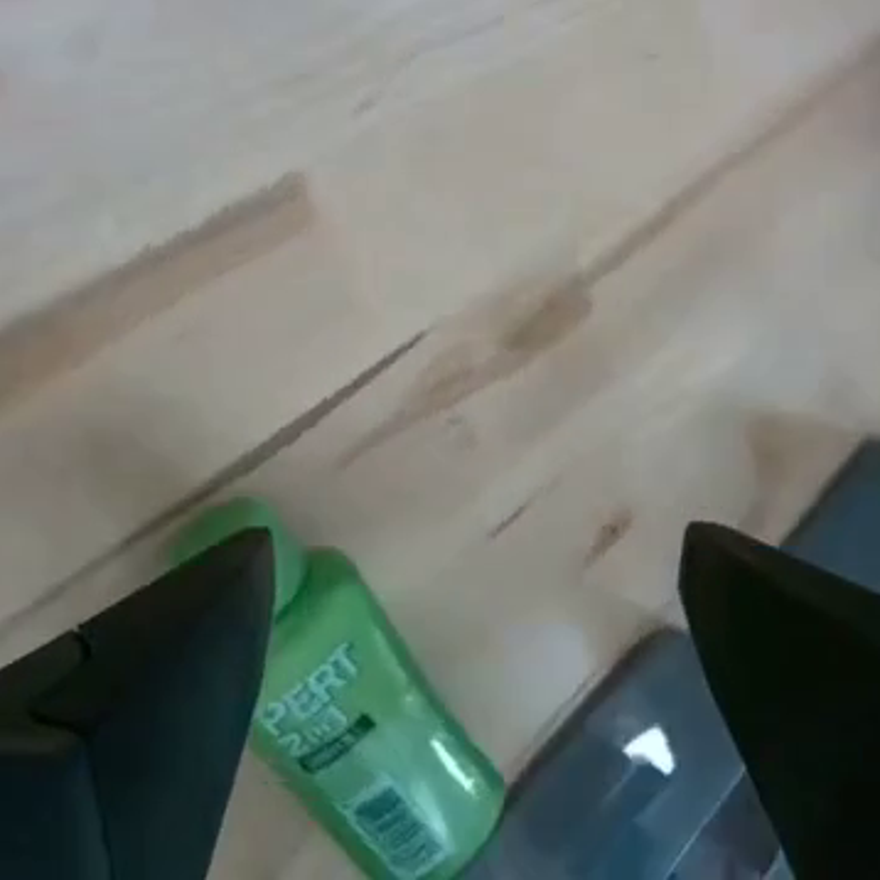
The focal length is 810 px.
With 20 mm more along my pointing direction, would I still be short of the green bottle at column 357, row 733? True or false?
True.
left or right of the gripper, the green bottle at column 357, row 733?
Left.
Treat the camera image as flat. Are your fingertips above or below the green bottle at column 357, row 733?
Above.
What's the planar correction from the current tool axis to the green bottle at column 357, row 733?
Left by 23 mm, down by 55 mm.
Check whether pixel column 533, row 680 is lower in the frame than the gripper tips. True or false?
True.
